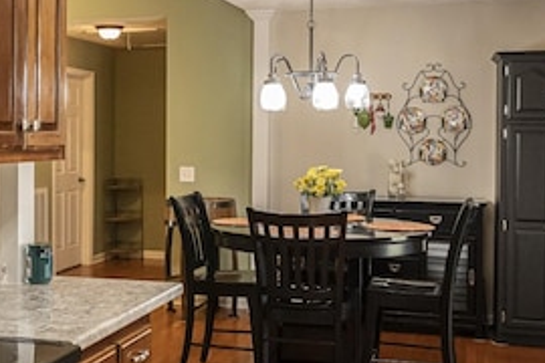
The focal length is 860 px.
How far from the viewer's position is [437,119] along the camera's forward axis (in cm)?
649

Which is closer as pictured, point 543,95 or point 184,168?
point 543,95

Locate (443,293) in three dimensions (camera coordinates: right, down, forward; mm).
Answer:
(867, 573, 4548)

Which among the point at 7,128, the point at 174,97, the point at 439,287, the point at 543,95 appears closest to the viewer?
the point at 7,128

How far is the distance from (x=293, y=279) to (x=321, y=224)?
341 millimetres

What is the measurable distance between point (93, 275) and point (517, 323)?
4.06 meters

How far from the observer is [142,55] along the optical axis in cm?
942

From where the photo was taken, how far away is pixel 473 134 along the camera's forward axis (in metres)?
6.45

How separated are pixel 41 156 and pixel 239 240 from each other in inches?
79.0

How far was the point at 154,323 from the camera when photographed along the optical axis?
6.35 m

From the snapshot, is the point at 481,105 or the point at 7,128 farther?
the point at 481,105

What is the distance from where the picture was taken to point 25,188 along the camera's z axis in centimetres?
298

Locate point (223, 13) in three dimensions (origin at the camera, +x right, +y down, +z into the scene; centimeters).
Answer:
(-41, -138, 695)

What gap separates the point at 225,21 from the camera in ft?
22.9

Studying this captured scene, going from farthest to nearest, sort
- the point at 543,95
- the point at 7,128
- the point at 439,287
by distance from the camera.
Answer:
the point at 543,95 → the point at 439,287 → the point at 7,128

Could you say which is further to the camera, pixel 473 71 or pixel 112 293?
pixel 473 71

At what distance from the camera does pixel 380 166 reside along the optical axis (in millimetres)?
6585

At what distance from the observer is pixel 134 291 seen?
2744mm

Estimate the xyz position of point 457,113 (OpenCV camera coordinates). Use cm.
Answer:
(135, -50, 646)

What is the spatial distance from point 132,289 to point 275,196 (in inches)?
163

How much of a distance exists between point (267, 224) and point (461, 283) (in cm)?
229

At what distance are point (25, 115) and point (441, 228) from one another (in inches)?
156

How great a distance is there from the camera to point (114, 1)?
623 cm
